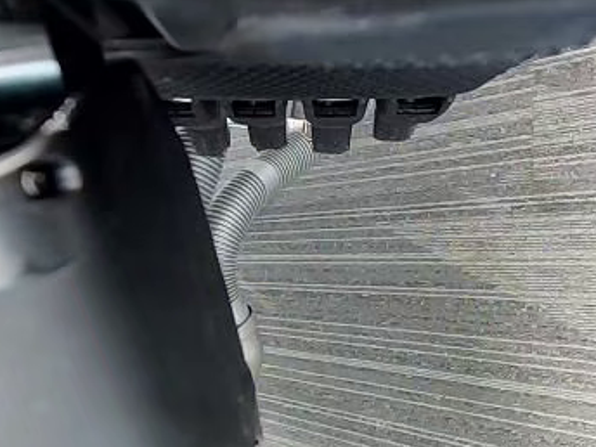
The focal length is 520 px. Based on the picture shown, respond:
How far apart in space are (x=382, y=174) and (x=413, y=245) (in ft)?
0.380

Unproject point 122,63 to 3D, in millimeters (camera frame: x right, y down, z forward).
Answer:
(-21, -19, 62)

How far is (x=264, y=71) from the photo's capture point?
0.256 ft

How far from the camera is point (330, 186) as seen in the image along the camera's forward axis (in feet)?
2.724

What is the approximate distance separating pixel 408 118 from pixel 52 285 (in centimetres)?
9.2

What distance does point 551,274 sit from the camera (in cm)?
63.3

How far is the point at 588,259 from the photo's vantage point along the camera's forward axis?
609 mm

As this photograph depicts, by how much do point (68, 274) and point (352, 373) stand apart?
0.789 m

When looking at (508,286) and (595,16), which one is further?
(508,286)

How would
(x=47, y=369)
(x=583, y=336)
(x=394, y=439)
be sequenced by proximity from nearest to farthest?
(x=47, y=369), (x=583, y=336), (x=394, y=439)

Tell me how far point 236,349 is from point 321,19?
45mm

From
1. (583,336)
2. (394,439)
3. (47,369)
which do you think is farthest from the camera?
(394,439)

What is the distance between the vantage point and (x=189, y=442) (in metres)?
0.062

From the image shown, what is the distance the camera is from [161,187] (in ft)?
0.202

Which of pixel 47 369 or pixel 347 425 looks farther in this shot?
pixel 347 425

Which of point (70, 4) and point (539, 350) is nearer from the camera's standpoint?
point (70, 4)

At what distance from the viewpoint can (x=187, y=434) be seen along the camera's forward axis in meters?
0.061

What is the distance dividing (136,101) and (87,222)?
0.018 metres

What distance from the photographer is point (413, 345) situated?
741 mm

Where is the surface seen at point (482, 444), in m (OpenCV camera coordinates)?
(0.242, 0.292, 0.677)

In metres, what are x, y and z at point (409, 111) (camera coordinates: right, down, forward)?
(0.025, -0.025, 0.118)

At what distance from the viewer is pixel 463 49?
2.52 inches

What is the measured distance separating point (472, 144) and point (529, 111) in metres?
0.079
